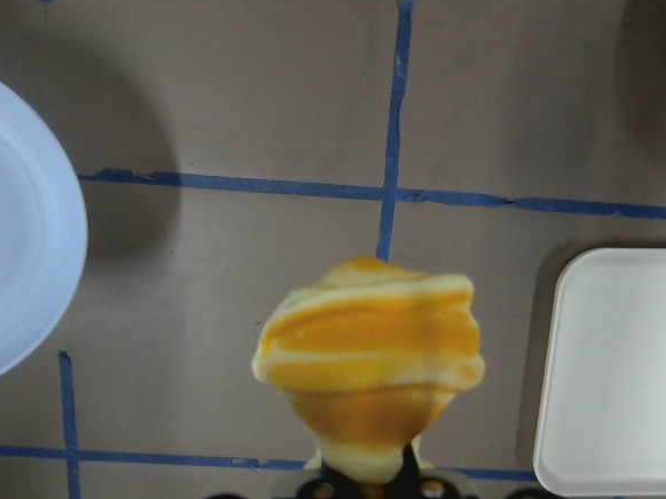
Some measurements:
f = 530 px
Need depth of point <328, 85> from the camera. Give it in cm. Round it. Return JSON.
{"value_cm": 38}
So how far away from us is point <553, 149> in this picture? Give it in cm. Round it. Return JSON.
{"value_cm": 39}
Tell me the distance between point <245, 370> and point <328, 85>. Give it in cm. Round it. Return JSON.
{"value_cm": 23}
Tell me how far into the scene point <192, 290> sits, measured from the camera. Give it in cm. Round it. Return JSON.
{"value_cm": 41}
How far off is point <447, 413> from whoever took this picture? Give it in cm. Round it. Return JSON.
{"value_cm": 45}
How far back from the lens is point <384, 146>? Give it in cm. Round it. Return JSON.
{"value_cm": 39}
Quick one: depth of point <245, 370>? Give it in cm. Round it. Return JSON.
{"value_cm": 43}
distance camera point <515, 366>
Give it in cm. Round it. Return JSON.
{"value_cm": 44}
